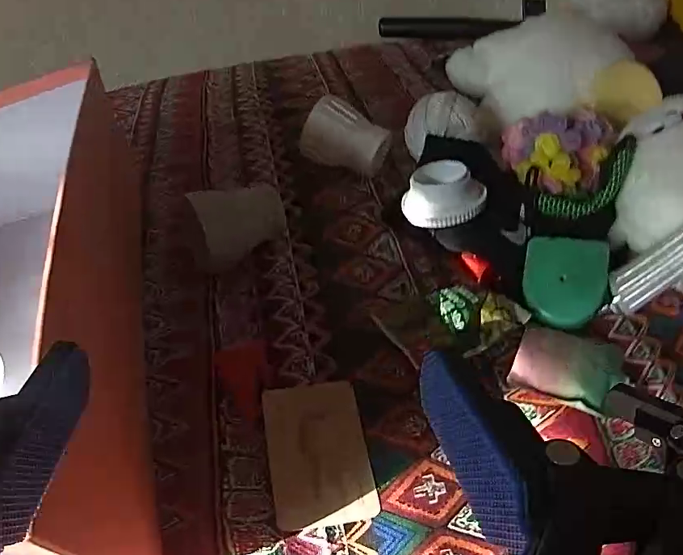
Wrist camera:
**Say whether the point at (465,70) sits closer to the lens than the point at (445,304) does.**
No

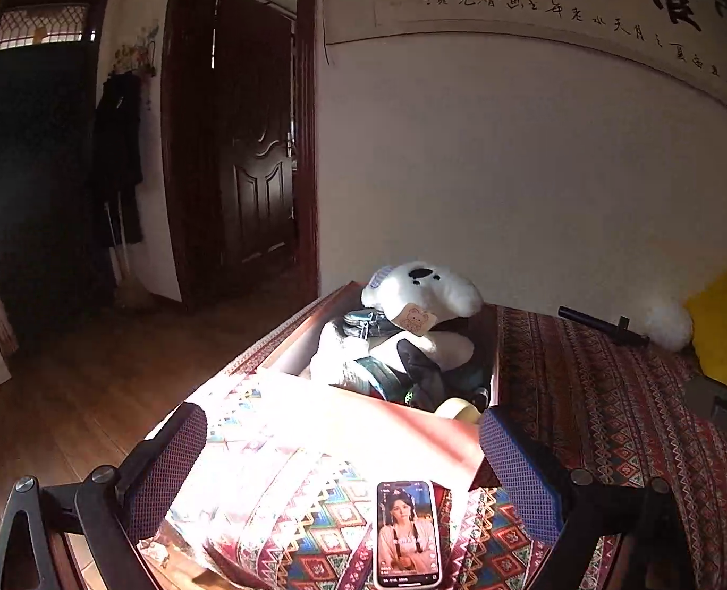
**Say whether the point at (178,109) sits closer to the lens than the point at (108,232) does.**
Yes

